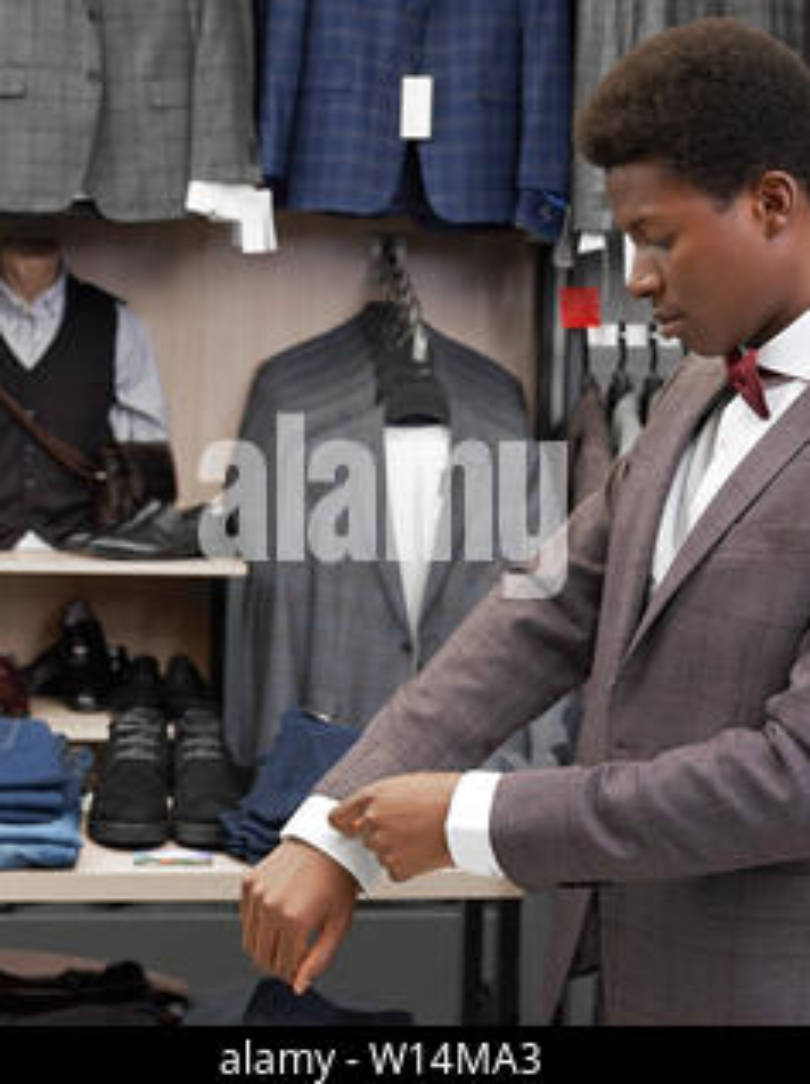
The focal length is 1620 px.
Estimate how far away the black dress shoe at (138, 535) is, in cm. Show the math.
Opposite edges: (84, 545), (200, 540)
Real size across the line of sight ≈ 22.5 cm
Apparent size = √((200 − 84)² + (545 − 540)²) = 116 px
Depth = focal length × real size / apparent size = 1620 × 22.5 / 116 = 314.2 cm
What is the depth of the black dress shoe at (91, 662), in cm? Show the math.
Opposite edges: (83, 601), (92, 711)
Real size across the line of sight ≈ 22.9 cm
Apparent size = √((92 − 83)² + (711 − 601)²) = 110 px
Depth = focal length × real size / apparent size = 1620 × 22.9 / 110 = 337.3 cm
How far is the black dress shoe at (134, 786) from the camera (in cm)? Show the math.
Opposite edges: (132, 706), (129, 850)
Real size across the line of sight ≈ 18.6 cm
Apparent size = √((132 − 129)² + (850 − 706)²) = 144 px
Depth = focal length × real size / apparent size = 1620 × 18.6 / 144 = 209.3 cm
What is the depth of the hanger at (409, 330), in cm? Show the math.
Opposite edges: (385, 238), (420, 428)
Real size across the line of sight ≈ 38.9 cm
Apparent size = √((420 − 385)² + (428 − 238)²) = 193 px
Depth = focal length × real size / apparent size = 1620 × 38.9 / 193 = 326.5 cm
